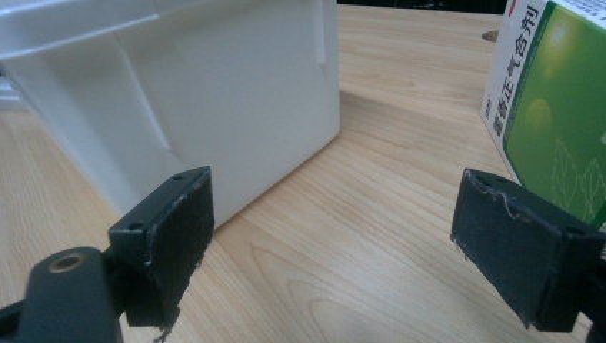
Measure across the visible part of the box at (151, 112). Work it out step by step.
Actual size: about 16.6 cm
Opposite edges: (35, 112), (338, 112)
Apparent size = 338 - 35 = 303 px
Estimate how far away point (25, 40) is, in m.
0.09
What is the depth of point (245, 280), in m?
0.16
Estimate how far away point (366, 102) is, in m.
0.28
